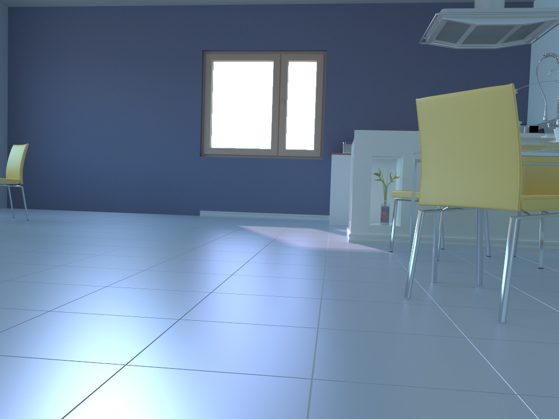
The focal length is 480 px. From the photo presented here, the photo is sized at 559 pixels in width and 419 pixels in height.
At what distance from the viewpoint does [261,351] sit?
3.67 ft

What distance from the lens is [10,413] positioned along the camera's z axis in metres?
0.78

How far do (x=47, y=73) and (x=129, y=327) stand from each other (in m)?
5.69

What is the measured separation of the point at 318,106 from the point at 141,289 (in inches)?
170

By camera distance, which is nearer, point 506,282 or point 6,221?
point 506,282

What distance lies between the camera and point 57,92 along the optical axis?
19.6 ft

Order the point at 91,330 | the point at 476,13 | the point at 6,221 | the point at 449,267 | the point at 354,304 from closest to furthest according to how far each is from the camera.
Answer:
1. the point at 91,330
2. the point at 354,304
3. the point at 449,267
4. the point at 476,13
5. the point at 6,221

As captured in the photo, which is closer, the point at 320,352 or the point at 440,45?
the point at 320,352

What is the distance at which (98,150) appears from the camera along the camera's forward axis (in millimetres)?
5951

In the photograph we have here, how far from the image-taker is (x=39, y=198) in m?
6.06

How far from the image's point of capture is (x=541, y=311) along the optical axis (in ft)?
5.21

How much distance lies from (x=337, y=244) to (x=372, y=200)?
0.67m

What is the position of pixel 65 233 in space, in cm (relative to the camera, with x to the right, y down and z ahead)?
(-152, 17, 343)

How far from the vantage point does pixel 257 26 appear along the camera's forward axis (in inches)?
223

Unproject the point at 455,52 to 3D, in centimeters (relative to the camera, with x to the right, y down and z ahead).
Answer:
(197, -176, 543)

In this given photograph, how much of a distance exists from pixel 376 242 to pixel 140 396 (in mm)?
2740

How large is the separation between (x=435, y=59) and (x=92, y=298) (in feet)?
16.3

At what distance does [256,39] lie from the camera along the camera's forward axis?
18.6 feet

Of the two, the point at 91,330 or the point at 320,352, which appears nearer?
the point at 320,352

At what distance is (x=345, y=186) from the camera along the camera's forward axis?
198 inches

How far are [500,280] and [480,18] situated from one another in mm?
2060

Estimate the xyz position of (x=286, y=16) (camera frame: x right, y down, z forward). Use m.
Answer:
(0.08, -2.25, 5.63)

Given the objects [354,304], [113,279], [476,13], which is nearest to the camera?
[354,304]
